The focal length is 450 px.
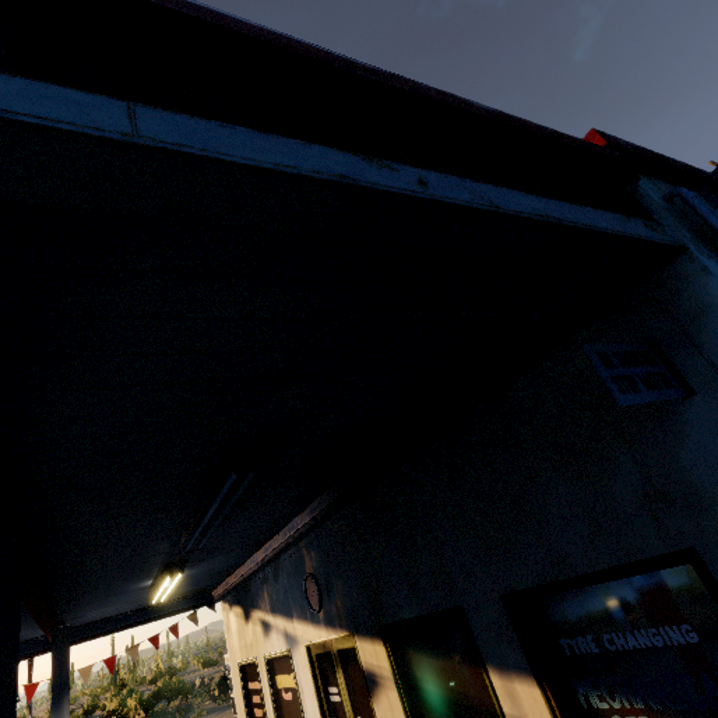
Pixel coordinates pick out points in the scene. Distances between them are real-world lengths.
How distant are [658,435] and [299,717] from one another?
27.3 feet

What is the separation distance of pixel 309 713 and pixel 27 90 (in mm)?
9212

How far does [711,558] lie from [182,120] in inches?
136

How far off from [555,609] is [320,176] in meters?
3.77

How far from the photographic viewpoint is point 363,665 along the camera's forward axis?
602cm

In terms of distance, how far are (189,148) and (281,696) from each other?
410 inches

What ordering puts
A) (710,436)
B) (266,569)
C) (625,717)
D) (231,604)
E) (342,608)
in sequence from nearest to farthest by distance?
(710,436) < (625,717) < (342,608) < (266,569) < (231,604)

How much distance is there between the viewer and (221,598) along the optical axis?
11659 millimetres

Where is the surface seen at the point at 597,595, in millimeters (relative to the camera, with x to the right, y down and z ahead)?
(1705, 1702, 3355)

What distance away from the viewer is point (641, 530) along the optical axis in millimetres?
3028

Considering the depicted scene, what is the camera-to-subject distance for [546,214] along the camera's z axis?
2.08 metres

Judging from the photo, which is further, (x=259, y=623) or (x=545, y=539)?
(x=259, y=623)

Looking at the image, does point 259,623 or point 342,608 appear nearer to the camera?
point 342,608

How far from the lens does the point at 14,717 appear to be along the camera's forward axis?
3100 millimetres

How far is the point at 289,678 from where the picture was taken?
329 inches

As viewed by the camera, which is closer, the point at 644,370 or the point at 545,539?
the point at 644,370

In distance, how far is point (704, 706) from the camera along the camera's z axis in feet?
9.27

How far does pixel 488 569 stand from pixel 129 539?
4172 millimetres

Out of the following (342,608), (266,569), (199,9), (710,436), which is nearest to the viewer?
(199,9)

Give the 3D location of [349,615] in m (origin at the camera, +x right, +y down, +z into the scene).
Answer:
(-0.15, 3.55, 6.29)

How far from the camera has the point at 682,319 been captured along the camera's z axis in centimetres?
278

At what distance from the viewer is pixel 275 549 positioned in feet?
26.1

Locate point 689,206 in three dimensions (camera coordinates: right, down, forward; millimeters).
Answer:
(2138, -1003, 3002)
